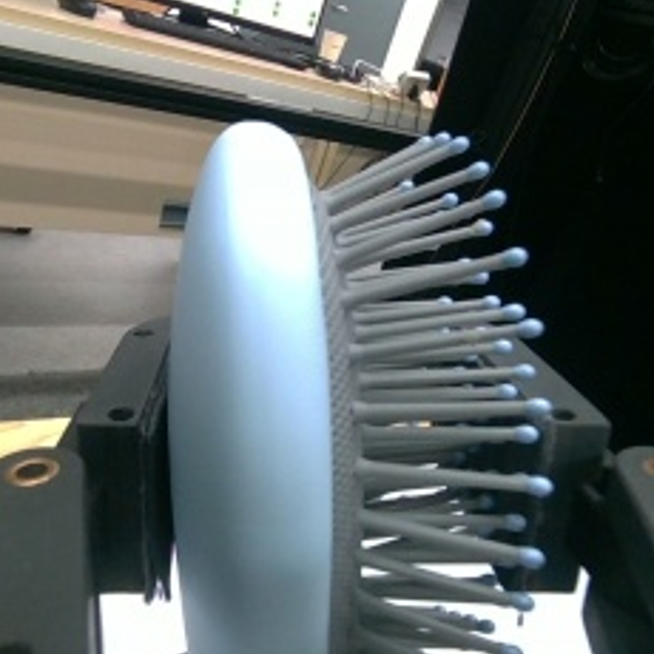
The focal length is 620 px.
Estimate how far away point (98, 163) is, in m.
1.290
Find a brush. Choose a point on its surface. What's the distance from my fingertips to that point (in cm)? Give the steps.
Where the fingertips would meet: pixel (303, 370), depth: about 11.4 cm
Brush: pixel (339, 564), depth: about 7.5 cm
Ahead = object depth - fingertip depth = 7.5 - 11.4 = -3.9 cm
Right of the fingertips: about 0.1 cm
Down from the fingertips: about 2.1 cm
Total distance = sqrt(ahead^2 + right^2 + down^2) = sqrt((-3.9)^2 + 0.1^2 + 2.1^2) = 4.4 cm
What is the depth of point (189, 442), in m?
0.074
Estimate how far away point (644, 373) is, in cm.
121.5
